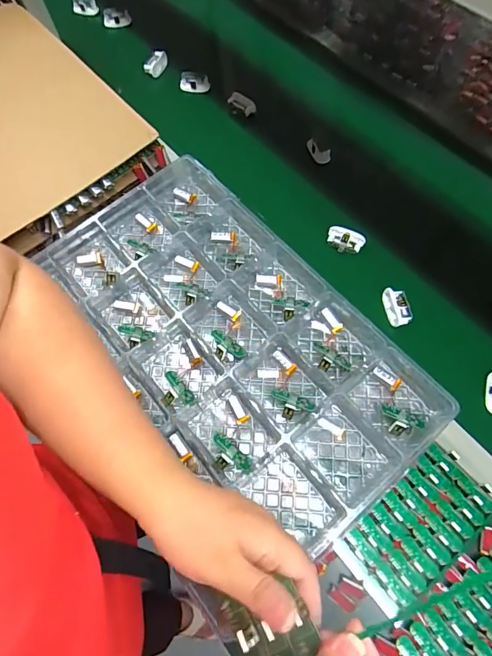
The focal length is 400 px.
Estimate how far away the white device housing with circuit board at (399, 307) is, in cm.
58.8
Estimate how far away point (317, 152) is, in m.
0.703
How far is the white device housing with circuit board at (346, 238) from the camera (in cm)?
63.0
